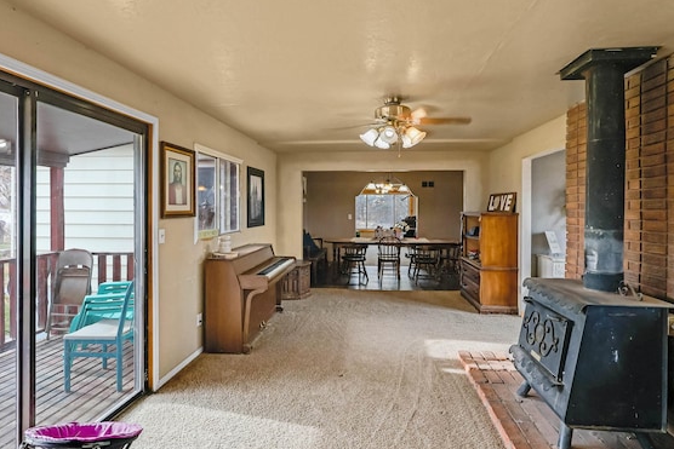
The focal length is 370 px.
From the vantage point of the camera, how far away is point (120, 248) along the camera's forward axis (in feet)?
10.5

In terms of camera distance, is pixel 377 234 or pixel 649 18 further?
pixel 377 234

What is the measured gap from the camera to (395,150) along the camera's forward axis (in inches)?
231

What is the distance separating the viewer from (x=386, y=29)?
6.12 feet

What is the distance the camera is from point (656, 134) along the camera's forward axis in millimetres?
2251

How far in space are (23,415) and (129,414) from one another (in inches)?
28.3

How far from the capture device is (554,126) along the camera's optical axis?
12.4 feet

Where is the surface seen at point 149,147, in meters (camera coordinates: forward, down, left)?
(2.80, -0.59, 1.40)

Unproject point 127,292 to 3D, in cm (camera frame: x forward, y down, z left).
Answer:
(282, 50, 156)

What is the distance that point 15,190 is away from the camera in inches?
73.4

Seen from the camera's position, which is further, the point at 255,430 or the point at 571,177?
the point at 571,177

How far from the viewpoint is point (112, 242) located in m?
3.22

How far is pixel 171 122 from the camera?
3.07 m

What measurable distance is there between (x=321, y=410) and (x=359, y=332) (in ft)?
5.35

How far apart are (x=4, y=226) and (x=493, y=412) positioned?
2.98m

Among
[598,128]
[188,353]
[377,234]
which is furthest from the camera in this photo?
[377,234]

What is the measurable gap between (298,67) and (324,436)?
2331mm

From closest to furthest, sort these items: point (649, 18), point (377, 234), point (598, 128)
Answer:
point (649, 18) < point (598, 128) < point (377, 234)

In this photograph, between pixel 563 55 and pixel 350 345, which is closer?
pixel 563 55

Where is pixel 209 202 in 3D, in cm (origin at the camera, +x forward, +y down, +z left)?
(385, -23, 132)

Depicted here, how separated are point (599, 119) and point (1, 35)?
3.11m

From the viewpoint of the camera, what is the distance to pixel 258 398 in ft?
8.95

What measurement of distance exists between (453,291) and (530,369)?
3952 mm
